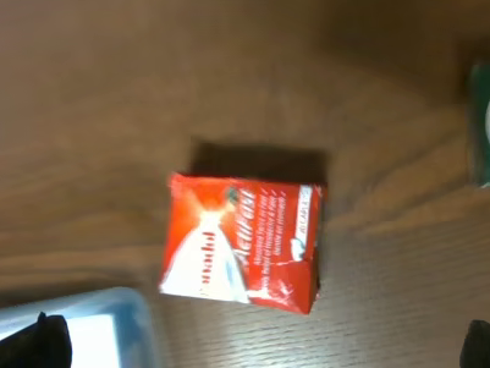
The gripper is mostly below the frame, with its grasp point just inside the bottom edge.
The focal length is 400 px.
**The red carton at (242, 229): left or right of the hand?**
Left, I think.

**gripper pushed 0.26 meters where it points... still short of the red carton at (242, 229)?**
no

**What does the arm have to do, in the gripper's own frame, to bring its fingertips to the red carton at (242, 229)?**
It's 0.013 meters left, 0.030 meters down and 0.118 meters forward in the gripper's frame.

